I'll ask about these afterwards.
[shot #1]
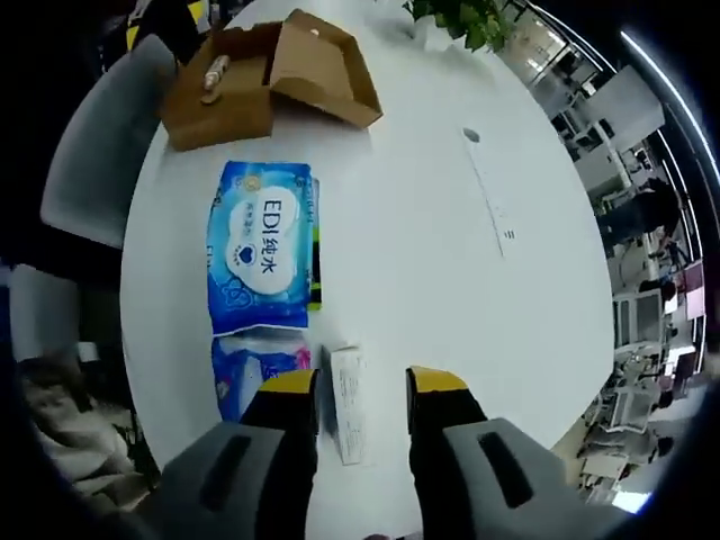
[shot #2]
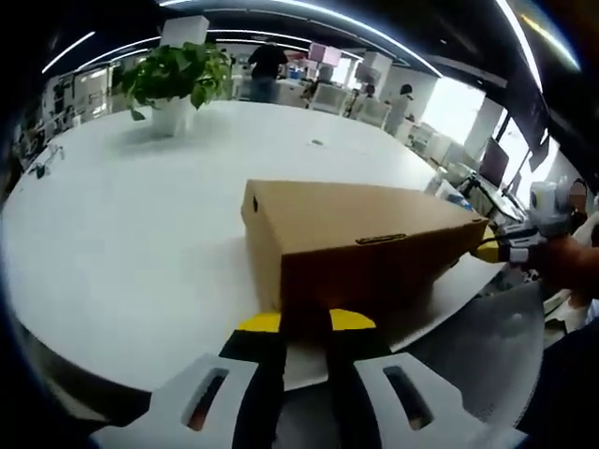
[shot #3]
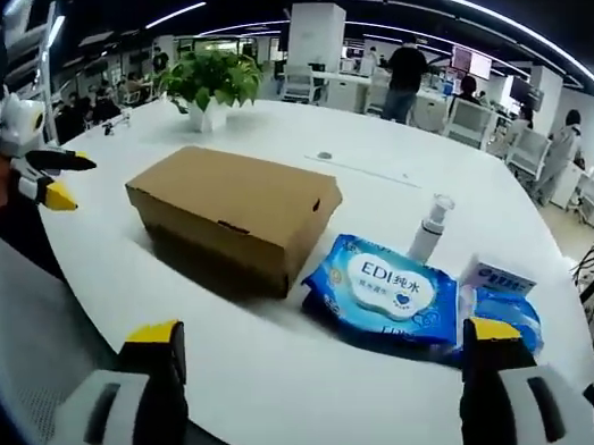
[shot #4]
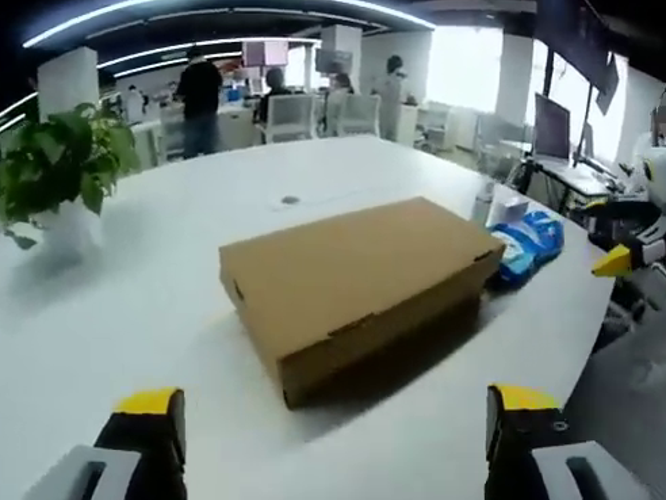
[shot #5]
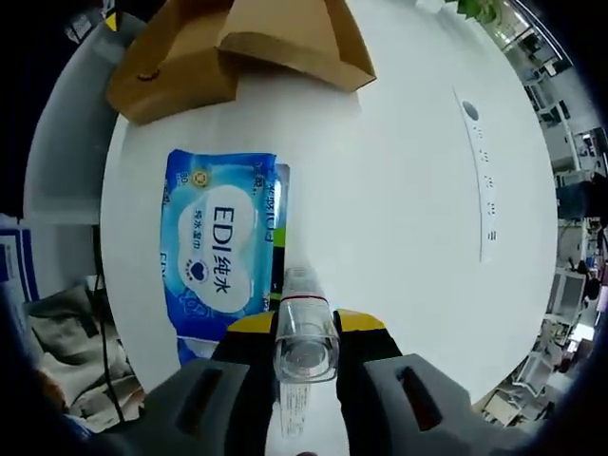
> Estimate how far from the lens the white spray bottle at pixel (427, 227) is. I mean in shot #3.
Approx. 259 millimetres
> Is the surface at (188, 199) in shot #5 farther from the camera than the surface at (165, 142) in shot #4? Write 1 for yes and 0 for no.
0
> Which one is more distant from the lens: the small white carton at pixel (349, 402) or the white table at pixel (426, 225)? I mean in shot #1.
The white table
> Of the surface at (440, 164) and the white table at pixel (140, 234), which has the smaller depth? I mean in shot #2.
The white table at pixel (140, 234)
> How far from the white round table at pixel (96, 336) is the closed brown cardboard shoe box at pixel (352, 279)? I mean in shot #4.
Approx. 339 millimetres
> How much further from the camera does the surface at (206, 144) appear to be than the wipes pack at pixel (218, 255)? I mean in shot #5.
Approx. 36 millimetres
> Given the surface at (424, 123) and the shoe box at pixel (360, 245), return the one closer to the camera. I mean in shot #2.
The shoe box at pixel (360, 245)
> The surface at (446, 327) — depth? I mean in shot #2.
Approx. 227 millimetres
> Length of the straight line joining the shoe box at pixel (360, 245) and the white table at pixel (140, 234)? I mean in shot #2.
Approx. 299 millimetres
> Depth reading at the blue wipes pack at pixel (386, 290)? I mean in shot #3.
Approx. 247 millimetres
